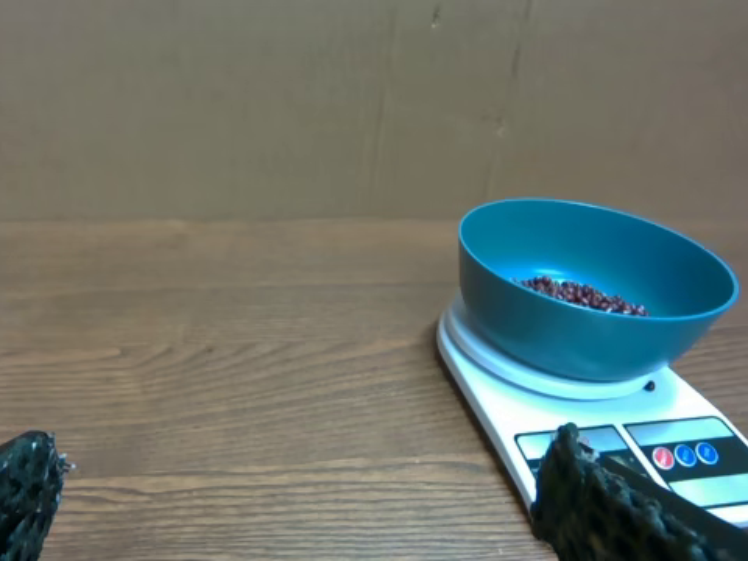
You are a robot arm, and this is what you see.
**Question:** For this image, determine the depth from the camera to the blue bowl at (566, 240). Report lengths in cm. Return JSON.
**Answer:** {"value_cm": 40.8}

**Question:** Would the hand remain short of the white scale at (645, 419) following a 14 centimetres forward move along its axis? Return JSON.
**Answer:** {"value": true}

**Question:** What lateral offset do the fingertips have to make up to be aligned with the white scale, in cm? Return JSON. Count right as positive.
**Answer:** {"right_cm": 21.0}

